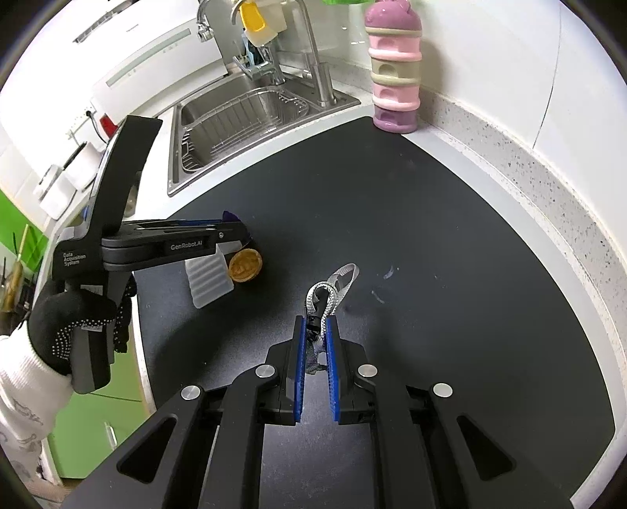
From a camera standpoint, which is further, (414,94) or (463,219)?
(414,94)

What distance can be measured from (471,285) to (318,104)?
43.9cm

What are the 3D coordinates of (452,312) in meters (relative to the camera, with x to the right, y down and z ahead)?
(0.121, 0.041, 0.187)

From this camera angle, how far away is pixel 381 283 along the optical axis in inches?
8.43

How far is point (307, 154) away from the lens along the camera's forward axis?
1.065 ft

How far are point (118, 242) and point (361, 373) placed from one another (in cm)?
14.2

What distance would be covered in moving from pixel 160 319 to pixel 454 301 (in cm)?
31.7

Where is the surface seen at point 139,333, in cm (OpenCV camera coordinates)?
(-22.7, 8.6, 24.0)

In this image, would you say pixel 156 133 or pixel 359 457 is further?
pixel 359 457

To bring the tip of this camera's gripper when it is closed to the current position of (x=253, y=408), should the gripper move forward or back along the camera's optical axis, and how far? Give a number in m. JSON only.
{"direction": "back", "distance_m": 0.072}

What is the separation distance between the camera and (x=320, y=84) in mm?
368

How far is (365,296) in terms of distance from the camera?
0.212 metres

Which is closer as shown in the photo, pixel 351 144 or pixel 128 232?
pixel 128 232

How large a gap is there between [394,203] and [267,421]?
0.809 ft

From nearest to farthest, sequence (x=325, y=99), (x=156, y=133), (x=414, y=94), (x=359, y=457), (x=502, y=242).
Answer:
(x=156, y=133)
(x=359, y=457)
(x=502, y=242)
(x=414, y=94)
(x=325, y=99)

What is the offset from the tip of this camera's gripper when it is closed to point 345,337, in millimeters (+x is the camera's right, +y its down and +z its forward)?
(23, 24, 68)

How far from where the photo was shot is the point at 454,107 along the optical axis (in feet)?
0.828

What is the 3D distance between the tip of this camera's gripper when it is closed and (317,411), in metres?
0.093

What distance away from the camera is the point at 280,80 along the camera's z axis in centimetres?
53.1

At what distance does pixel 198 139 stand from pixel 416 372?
0.711 metres

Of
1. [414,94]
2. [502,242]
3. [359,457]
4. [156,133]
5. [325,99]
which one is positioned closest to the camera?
[156,133]

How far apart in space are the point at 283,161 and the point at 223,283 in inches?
7.76

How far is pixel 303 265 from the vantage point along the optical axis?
0.238m

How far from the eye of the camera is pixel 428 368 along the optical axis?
17.0cm

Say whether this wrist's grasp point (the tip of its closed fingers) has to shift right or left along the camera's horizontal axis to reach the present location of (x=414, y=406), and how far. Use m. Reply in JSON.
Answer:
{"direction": "right", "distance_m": 0.030}

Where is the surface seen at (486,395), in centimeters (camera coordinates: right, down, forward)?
(14.4, 11.0, 14.5)

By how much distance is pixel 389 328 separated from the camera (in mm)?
193
